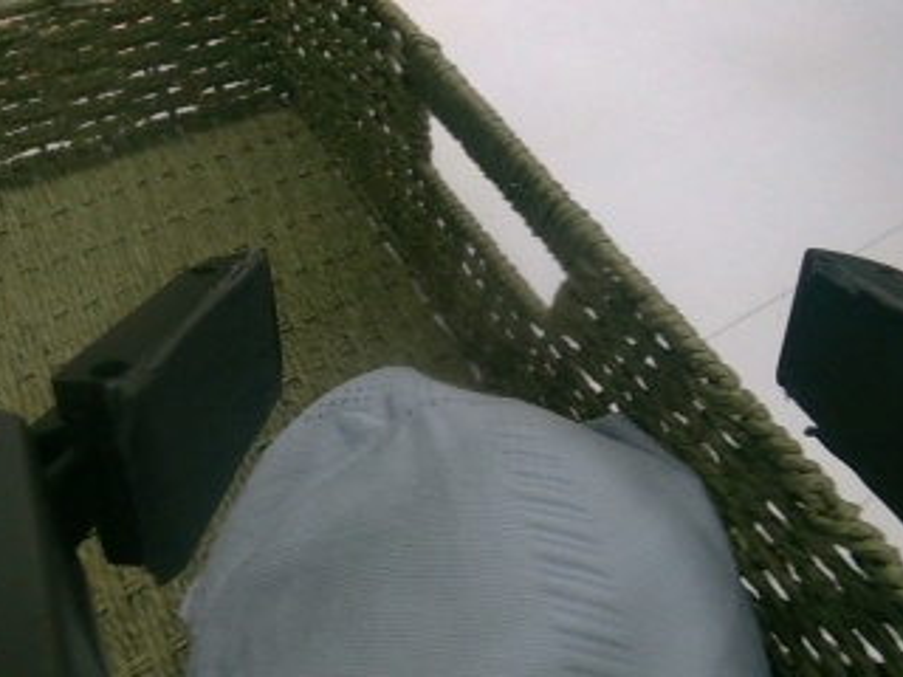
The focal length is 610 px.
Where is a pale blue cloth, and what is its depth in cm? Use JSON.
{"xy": [469, 545], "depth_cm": 13.0}
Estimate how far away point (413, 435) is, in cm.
16.0
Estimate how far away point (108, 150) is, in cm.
29.7
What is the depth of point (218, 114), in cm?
31.8
